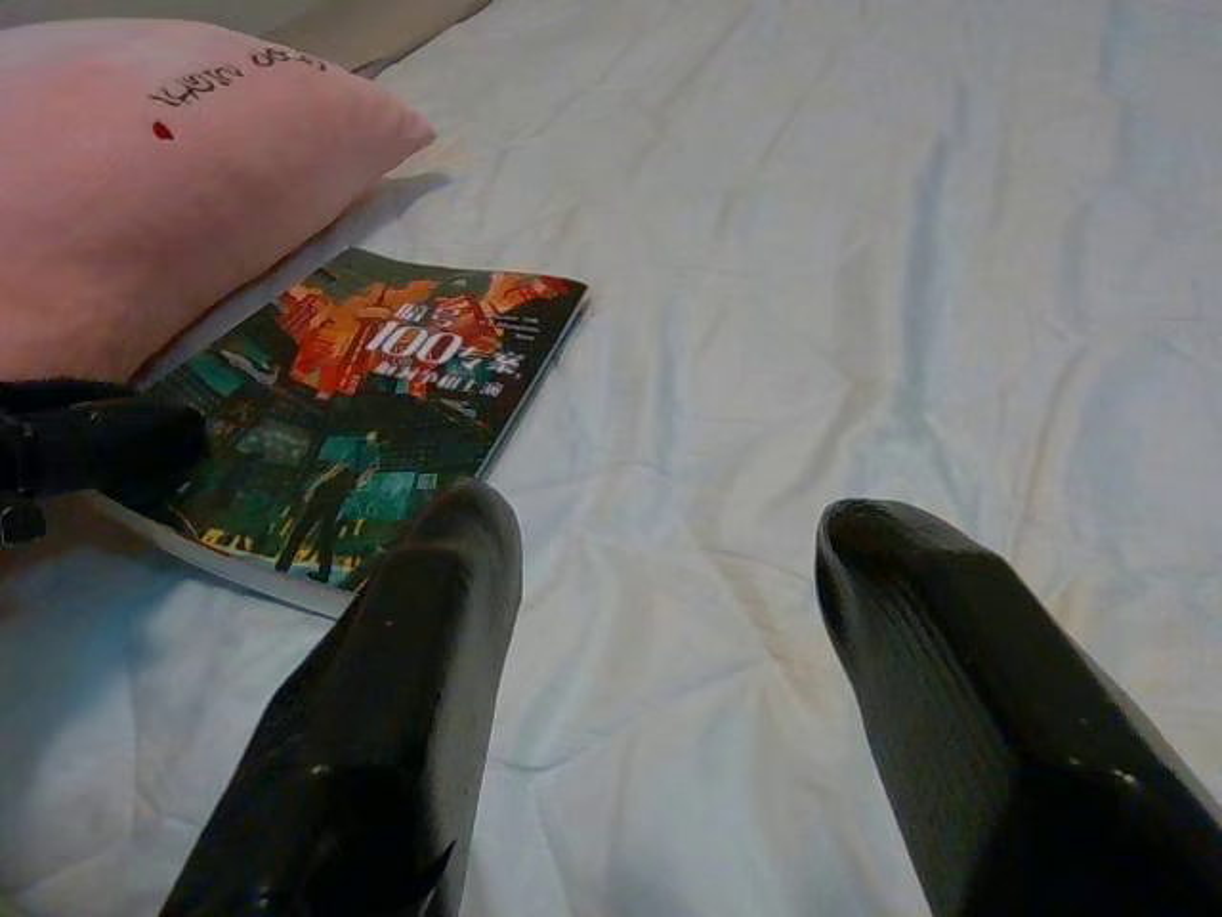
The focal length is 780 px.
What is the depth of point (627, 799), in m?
0.23
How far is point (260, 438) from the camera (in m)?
0.34
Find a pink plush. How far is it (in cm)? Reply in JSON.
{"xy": [176, 153], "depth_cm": 36.2}
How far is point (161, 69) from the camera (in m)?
0.39
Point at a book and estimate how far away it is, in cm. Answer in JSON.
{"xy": [375, 386], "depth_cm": 34.9}
